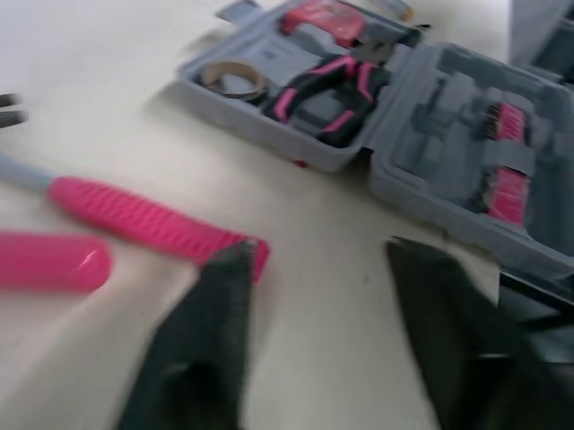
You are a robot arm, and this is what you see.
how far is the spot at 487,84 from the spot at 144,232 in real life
About 28.8 centimeters.
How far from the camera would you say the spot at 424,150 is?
About 21.8 centimeters.
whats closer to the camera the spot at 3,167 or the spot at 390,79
The spot at 3,167.
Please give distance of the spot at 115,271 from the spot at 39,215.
About 4.7 centimeters.
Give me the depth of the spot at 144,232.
About 14.7 centimeters.
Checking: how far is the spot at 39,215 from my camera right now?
About 15.3 centimeters.
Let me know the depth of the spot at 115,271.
About 14.2 centimeters.
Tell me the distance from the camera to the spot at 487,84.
About 29.0 centimeters.
